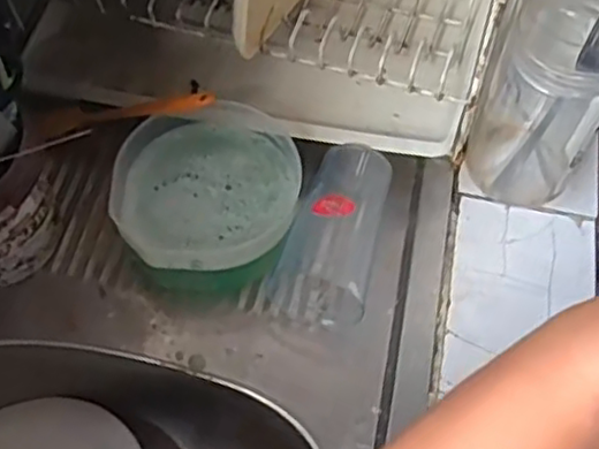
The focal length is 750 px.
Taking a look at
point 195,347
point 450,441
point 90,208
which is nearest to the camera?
point 450,441

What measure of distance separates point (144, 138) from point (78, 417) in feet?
0.79

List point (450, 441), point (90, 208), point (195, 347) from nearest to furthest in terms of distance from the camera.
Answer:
point (450, 441)
point (195, 347)
point (90, 208)

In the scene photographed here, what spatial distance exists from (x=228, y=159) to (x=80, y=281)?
15.7 centimetres

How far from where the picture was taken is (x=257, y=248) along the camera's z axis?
0.58 metres

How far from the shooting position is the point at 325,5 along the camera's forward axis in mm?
731

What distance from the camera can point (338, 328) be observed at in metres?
0.59

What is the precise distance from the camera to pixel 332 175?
0.64m

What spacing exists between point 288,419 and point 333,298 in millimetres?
100

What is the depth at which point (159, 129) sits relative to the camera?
62.6cm

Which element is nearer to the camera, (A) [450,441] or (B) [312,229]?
(A) [450,441]

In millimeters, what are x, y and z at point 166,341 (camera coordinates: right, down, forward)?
(-104, 91, 588)

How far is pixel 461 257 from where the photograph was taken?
61.4 cm

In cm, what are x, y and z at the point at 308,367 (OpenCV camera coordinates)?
(0.7, 11.0, 57.9)

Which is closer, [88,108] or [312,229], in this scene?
[312,229]

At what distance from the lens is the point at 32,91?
27.14 inches

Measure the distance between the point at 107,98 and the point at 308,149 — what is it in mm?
188

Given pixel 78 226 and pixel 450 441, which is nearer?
pixel 450 441

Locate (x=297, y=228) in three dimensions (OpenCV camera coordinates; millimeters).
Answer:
(-1, 3, 612)

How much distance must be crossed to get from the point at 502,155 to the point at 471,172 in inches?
1.20

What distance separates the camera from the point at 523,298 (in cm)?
59.8

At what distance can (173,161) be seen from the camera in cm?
61.9

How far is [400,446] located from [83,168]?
445 millimetres
